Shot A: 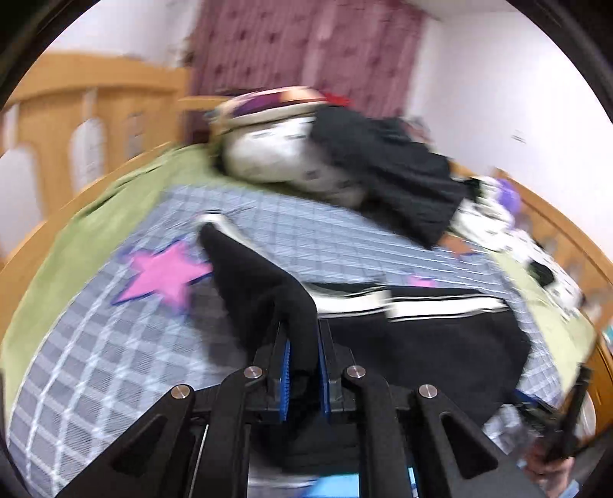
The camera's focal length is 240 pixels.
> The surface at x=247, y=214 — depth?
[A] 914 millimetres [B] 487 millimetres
B
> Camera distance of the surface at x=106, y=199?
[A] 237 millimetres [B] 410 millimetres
B
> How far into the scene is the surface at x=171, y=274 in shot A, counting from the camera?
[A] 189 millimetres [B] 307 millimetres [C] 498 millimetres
B
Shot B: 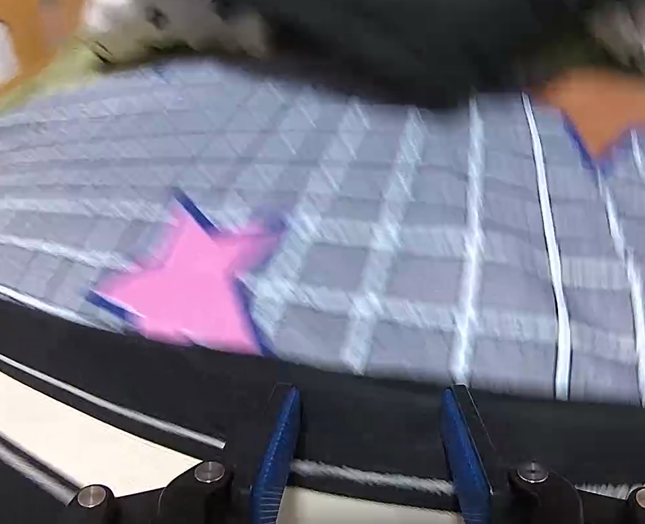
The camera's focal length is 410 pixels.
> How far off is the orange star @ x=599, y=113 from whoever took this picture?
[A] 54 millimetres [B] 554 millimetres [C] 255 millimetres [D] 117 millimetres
C
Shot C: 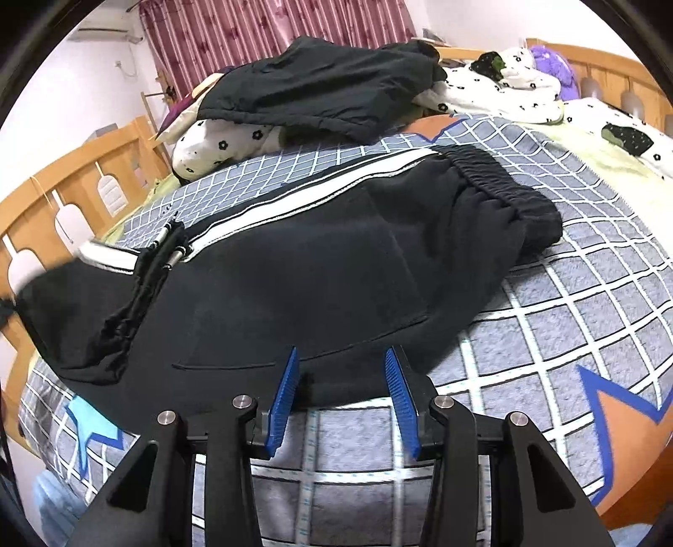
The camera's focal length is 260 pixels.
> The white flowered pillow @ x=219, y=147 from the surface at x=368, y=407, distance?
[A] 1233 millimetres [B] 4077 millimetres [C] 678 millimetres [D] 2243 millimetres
C
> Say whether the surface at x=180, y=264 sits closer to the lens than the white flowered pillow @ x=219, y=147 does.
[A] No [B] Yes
B
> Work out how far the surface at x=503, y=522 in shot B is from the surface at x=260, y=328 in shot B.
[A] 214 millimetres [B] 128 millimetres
B
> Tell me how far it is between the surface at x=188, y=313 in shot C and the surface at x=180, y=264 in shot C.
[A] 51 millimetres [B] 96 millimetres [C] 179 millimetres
B
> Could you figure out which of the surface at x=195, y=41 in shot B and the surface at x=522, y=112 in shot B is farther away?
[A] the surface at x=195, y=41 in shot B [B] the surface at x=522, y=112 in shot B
A
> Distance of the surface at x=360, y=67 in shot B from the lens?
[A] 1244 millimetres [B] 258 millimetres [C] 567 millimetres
B
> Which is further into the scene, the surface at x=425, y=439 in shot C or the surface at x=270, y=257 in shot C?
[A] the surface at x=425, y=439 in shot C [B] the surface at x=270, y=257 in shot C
B
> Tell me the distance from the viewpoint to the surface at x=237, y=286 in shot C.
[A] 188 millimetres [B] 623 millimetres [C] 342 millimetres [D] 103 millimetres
A
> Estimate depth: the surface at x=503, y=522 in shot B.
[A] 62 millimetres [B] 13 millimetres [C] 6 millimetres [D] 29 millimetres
A
